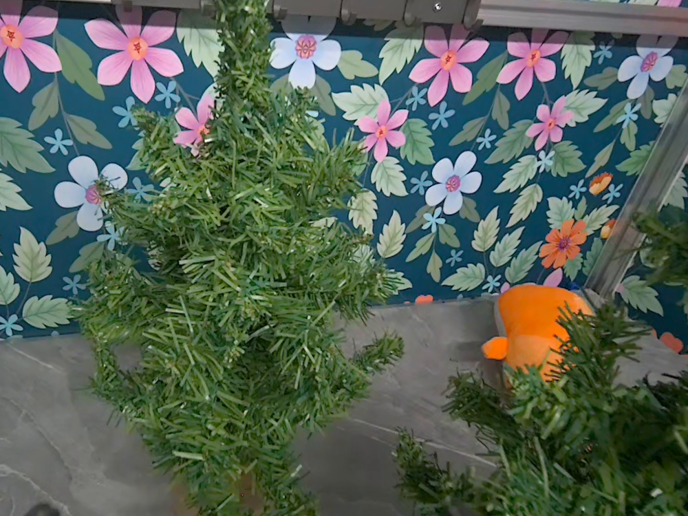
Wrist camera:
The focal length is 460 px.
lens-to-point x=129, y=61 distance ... 46.7 centimeters
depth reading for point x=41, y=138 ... 46.4 centimeters
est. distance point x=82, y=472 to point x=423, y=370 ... 42.8 centimeters
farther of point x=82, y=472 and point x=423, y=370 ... point x=423, y=370
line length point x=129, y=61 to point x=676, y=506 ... 52.7 centimeters
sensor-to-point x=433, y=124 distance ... 65.2 centimeters
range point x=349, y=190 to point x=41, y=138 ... 39.6 centimeters
